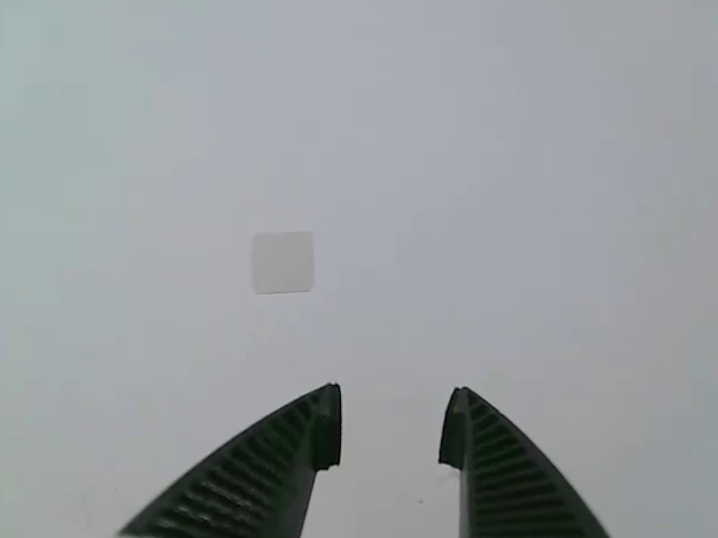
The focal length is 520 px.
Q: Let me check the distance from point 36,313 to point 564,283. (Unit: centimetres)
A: The real-world distance between point 36,313 and point 564,283 is approximately 34.4 cm.
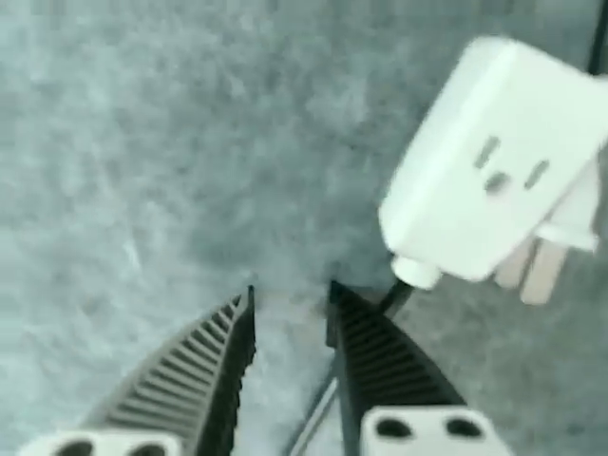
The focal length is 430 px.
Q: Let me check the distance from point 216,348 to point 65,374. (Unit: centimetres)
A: The real-world distance between point 216,348 and point 65,374 is approximately 7.8 cm.
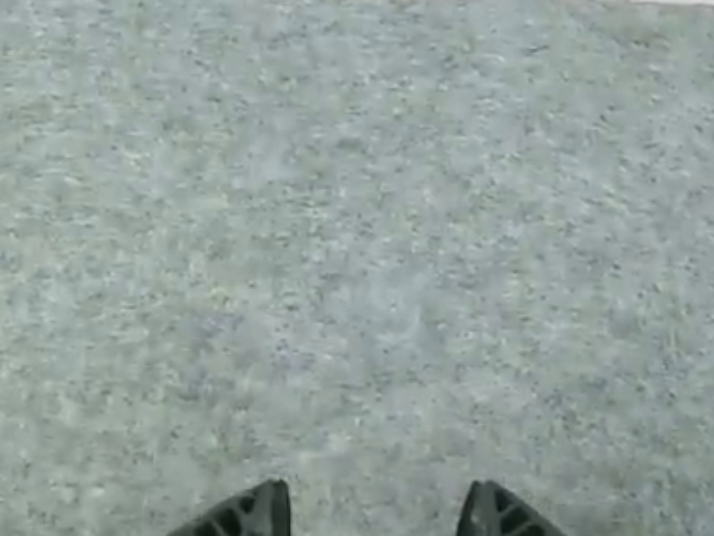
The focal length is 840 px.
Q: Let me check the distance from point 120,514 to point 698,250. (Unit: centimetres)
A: The real-world distance between point 120,514 and point 698,250 is approximately 21.9 cm.
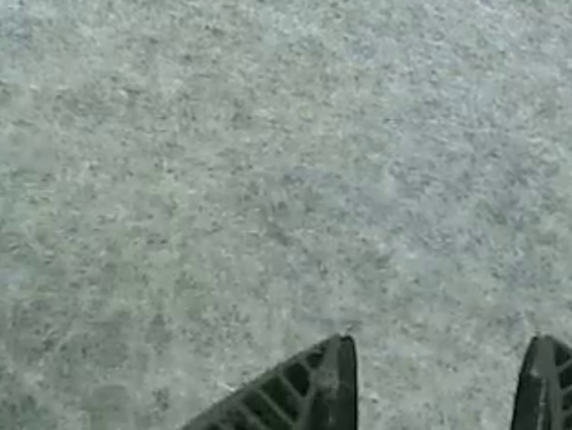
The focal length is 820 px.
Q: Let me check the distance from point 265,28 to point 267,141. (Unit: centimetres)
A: The real-world distance between point 265,28 and point 267,141 is approximately 4.8 cm.
